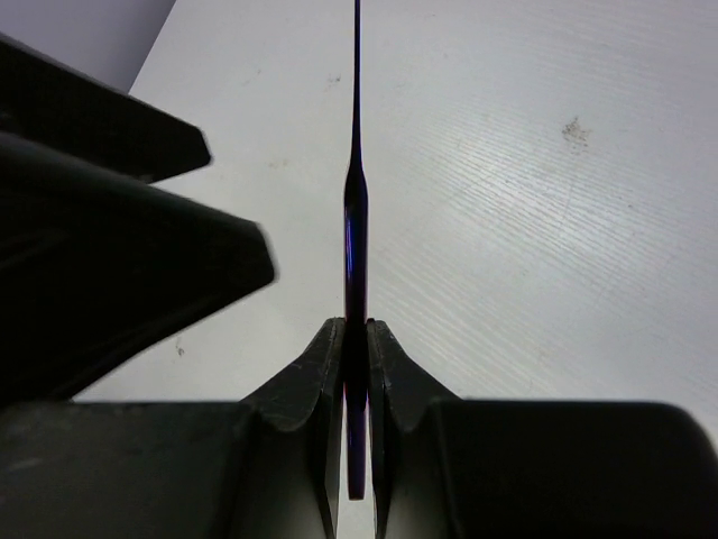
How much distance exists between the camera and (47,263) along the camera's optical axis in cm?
6.4

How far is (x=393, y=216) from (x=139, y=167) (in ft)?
0.648

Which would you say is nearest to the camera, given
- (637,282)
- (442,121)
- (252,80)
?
(637,282)

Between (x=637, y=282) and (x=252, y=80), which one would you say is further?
(x=252, y=80)

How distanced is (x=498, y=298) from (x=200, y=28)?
42.9cm

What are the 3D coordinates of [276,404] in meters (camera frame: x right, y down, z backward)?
(-0.014, 0.024, -0.077)

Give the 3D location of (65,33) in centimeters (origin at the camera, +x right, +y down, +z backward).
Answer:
(-32.3, -26.1, -48.7)

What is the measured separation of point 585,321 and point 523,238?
0.194ft

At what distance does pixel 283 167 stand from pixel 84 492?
14.23 inches

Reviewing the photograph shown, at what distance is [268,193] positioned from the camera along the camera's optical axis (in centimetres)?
37.7

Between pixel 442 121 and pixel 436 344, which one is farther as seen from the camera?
pixel 442 121

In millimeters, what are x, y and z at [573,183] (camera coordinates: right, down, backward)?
(129, -49, -259)

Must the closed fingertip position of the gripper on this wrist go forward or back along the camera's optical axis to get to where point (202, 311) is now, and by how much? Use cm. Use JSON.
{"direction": "back", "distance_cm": 6.9}

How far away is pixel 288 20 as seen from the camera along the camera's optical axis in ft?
1.330

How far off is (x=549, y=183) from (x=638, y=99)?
0.066 meters

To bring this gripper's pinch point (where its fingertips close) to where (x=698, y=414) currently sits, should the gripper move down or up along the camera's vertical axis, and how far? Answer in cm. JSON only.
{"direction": "down", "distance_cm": 5.0}

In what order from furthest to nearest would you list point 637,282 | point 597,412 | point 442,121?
point 442,121 → point 637,282 → point 597,412

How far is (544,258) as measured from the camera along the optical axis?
25.9 centimetres

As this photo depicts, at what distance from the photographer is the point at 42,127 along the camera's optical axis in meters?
0.125

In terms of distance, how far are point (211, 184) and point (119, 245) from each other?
370mm

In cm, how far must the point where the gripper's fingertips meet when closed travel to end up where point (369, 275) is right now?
16.6

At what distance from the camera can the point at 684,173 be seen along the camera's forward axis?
23.2cm

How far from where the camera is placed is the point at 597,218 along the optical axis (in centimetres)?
24.9

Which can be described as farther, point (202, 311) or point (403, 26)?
point (403, 26)

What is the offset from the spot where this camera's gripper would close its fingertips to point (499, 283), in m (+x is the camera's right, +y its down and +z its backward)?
(0.088, -0.011, -0.120)

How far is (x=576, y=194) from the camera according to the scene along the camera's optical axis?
25.7 centimetres

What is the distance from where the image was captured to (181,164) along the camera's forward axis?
14.8 cm
